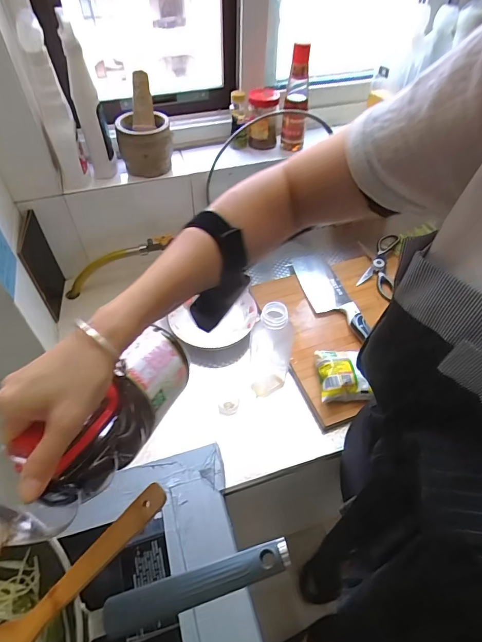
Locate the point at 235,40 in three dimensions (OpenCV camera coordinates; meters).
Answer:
(-0.011, -0.594, 0.832)

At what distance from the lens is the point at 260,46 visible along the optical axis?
886mm

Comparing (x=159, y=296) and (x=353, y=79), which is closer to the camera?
(x=159, y=296)

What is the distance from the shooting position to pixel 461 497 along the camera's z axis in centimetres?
28.1

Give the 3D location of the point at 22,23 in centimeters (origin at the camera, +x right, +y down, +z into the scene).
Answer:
(-31.7, -43.2, 56.9)

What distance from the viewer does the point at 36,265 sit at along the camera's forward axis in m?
0.84

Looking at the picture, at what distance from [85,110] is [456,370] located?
2.372 ft

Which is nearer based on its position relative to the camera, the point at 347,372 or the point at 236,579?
the point at 236,579

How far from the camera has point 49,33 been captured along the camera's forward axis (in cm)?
58.1

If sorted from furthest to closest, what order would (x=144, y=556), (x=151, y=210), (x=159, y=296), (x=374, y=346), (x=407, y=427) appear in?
(x=151, y=210)
(x=144, y=556)
(x=374, y=346)
(x=407, y=427)
(x=159, y=296)

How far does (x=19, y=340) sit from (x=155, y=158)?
1.348ft

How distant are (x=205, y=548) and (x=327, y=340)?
0.43 metres

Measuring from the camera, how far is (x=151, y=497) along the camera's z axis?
1.290 ft

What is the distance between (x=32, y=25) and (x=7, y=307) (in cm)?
41.5

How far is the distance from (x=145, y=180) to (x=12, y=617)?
0.70 meters

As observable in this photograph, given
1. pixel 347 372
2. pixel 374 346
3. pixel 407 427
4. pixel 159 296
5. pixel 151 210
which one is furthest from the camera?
pixel 151 210

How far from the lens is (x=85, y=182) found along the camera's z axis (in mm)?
752

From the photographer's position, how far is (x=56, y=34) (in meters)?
0.59

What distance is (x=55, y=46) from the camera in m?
0.59

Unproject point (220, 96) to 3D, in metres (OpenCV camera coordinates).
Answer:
(-0.045, -0.485, 0.847)

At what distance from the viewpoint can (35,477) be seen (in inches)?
10.01

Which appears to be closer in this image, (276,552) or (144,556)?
(276,552)

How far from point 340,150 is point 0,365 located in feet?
2.20
